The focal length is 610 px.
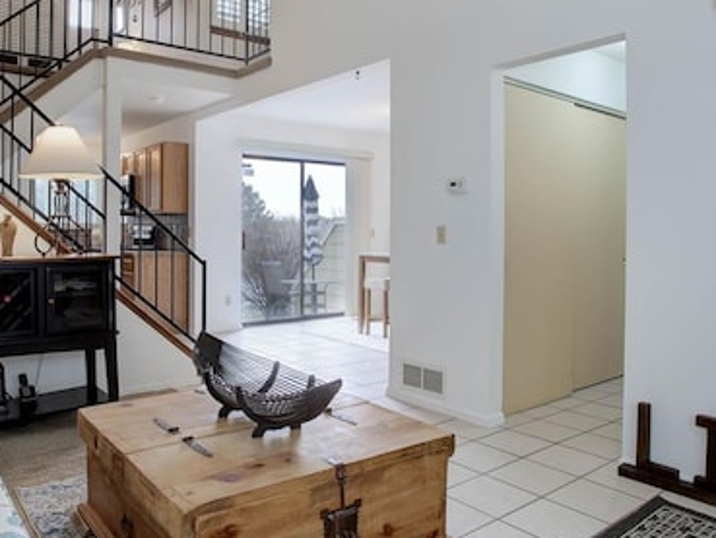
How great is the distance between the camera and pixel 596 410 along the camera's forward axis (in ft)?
14.3

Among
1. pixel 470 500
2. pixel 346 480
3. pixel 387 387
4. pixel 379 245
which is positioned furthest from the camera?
pixel 379 245

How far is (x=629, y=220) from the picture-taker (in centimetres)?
321

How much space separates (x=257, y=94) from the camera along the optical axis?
576 cm

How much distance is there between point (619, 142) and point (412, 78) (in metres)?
2.00

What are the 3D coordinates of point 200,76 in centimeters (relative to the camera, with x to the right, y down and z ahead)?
(-155, -189, 578)

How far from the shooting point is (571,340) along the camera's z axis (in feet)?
15.5

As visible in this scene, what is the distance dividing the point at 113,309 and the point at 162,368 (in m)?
0.86

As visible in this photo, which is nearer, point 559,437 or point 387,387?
point 559,437

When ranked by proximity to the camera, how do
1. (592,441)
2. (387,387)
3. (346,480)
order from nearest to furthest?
1. (346,480)
2. (592,441)
3. (387,387)

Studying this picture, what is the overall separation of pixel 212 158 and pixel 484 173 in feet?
13.7

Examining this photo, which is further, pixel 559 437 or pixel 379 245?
pixel 379 245

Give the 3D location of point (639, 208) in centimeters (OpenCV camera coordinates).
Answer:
(143, -31, 316)

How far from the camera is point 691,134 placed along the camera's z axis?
2952 millimetres

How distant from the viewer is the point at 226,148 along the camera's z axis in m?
7.18

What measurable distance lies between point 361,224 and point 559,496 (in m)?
5.91

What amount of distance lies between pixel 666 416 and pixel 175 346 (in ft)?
10.7

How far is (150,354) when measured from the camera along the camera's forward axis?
4534mm

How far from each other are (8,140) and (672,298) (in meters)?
5.83

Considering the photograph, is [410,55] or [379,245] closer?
[410,55]

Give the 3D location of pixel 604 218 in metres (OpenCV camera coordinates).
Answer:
(1.96, -0.41, 4.95)

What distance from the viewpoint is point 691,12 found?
291 centimetres

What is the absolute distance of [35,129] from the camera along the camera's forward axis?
5.69 m
